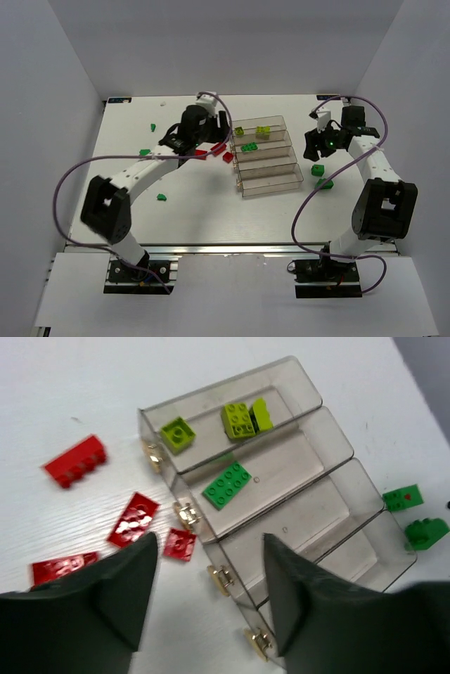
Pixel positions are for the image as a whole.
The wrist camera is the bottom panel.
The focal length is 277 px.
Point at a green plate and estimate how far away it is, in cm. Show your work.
Position in the image: (227, 484)
Opposite edges: (218, 476), (235, 495)
Size in pixels = √((235 − 218)² + (495 − 476)²) = 25 px
True size ≈ 3.2 cm
Depth = focal length × true size ÷ size in pixels = 277 × 3.2 ÷ 25 = 35.5 cm
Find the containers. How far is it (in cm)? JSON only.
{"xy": [281, 393], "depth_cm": 41.8}
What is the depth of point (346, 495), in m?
0.405
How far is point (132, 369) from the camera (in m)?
0.361
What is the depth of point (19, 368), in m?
0.320
